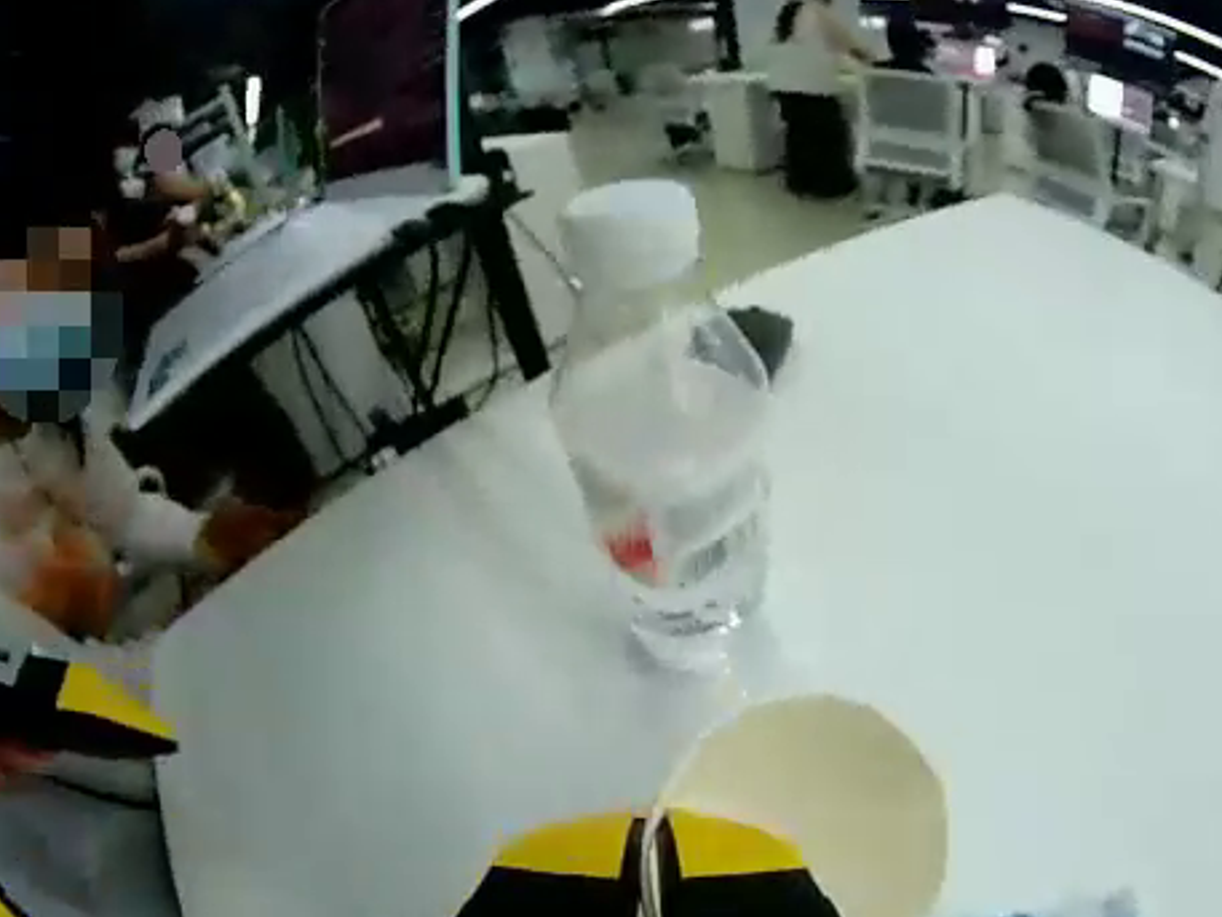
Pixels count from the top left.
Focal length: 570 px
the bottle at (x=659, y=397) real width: 57 mm.
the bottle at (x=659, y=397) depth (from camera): 134 mm.
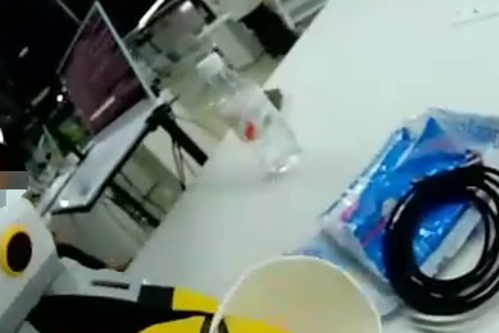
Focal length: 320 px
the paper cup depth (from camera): 113 mm.
